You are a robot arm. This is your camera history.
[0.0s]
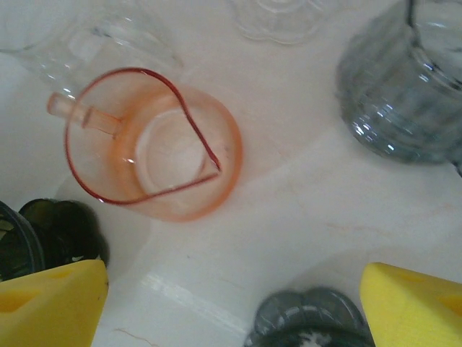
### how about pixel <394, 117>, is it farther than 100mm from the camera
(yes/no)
Yes.

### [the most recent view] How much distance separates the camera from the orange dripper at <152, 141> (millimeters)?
243

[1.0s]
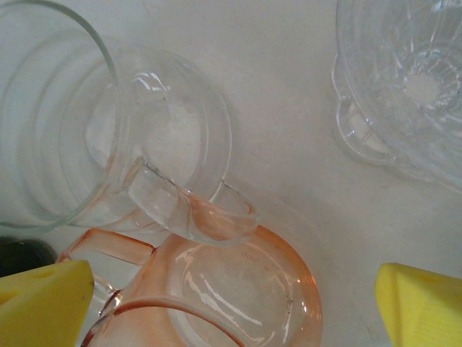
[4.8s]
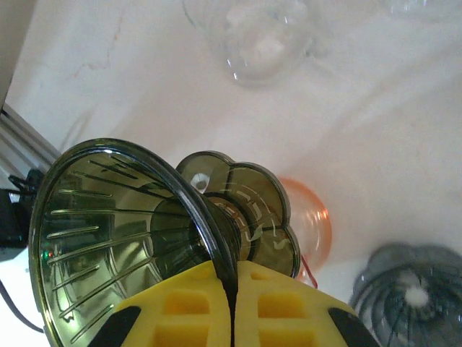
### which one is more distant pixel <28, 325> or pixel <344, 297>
pixel <28, 325>

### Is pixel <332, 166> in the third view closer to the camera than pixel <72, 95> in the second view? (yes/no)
No.

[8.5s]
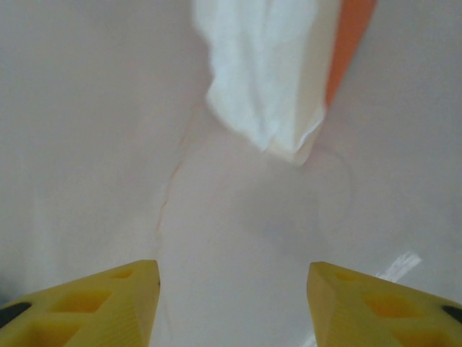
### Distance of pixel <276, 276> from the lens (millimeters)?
211

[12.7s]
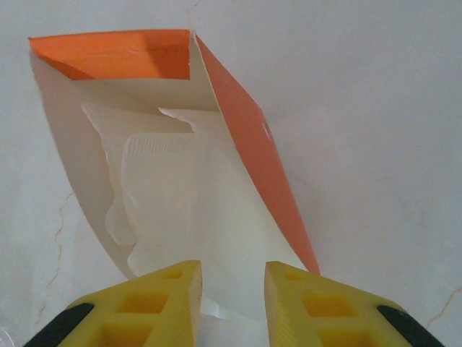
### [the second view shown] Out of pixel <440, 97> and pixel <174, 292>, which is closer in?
pixel <440, 97>

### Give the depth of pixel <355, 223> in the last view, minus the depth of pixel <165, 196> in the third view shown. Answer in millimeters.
51

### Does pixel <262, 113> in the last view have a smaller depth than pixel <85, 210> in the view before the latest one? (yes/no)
Yes.

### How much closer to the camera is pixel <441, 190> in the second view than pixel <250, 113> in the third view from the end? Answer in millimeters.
155

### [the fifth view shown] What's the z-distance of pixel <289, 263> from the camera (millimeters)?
189

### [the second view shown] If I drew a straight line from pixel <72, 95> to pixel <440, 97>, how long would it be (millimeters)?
231

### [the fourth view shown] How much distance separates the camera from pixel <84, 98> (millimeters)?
236

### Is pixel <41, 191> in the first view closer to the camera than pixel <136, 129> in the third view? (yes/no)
Yes.

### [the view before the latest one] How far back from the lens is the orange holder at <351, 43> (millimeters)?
197

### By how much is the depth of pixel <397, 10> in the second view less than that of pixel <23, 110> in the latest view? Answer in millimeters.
67

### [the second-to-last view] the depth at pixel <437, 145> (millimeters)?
189

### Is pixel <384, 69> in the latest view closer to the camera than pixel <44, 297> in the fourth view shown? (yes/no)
No.

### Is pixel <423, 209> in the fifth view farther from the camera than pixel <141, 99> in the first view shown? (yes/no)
No.

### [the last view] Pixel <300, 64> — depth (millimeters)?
205

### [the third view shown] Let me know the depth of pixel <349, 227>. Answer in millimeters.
262

